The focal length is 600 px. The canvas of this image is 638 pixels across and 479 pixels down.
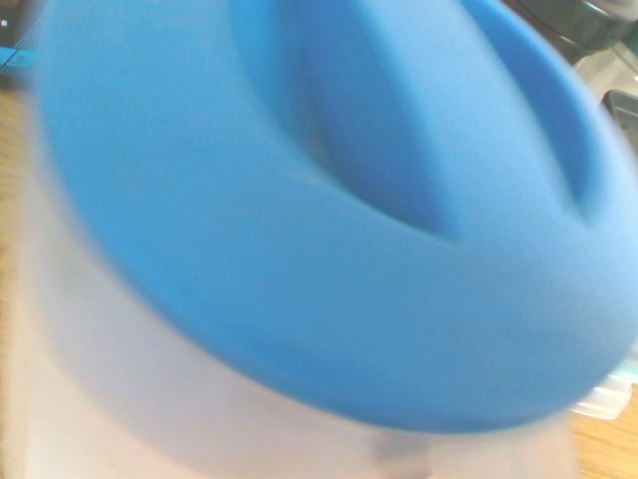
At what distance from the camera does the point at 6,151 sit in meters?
0.353

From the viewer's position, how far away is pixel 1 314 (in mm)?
317

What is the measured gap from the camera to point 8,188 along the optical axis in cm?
34.1

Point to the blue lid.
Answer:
[329, 200]

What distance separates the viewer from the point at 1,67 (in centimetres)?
37.2
